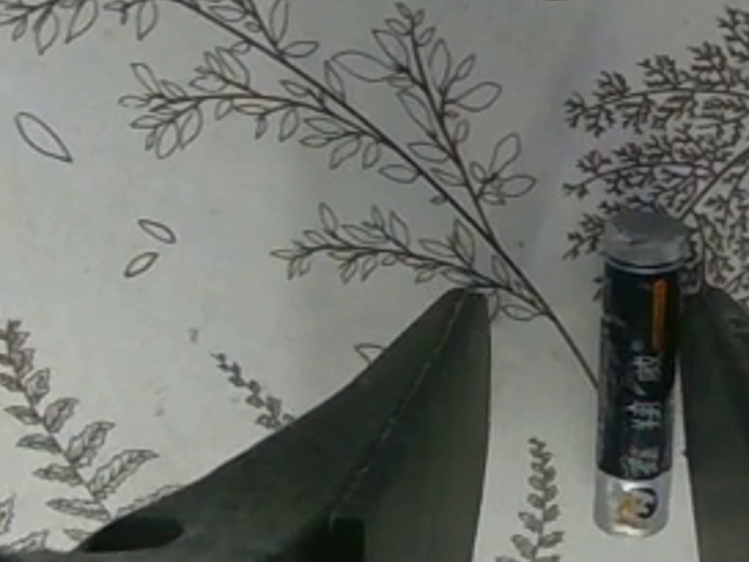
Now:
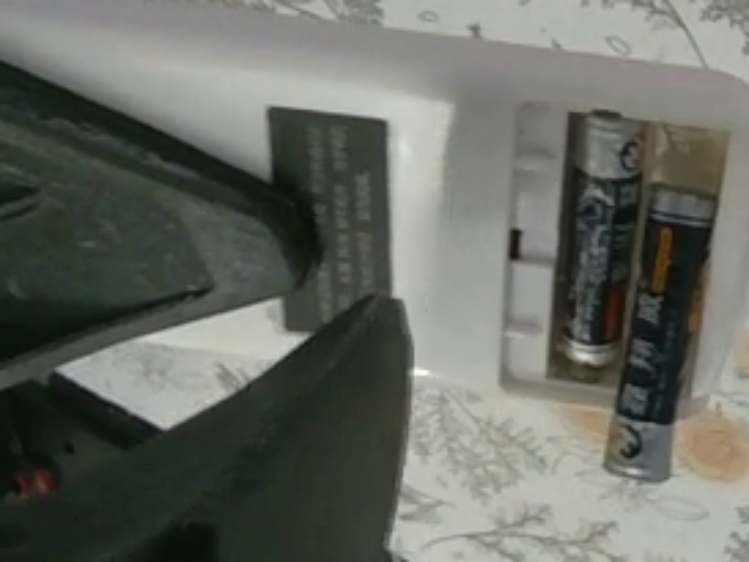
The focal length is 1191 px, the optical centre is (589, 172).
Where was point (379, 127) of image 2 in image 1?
out of view
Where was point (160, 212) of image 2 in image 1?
out of view
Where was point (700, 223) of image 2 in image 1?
moved
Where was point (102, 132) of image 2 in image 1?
moved
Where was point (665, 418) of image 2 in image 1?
moved
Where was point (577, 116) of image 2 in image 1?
moved
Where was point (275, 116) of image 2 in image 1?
out of view
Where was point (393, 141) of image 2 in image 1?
out of view
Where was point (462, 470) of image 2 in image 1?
out of view
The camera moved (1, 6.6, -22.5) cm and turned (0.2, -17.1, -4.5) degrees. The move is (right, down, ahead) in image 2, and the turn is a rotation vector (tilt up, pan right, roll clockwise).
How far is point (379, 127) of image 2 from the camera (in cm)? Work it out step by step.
Match in image 1: out of view, so can't triangulate
Estimated depth ≈ 16.0 cm
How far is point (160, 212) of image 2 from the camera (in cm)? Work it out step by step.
Match in image 1: out of view, so can't triangulate
Estimated depth ≈ 16.0 cm
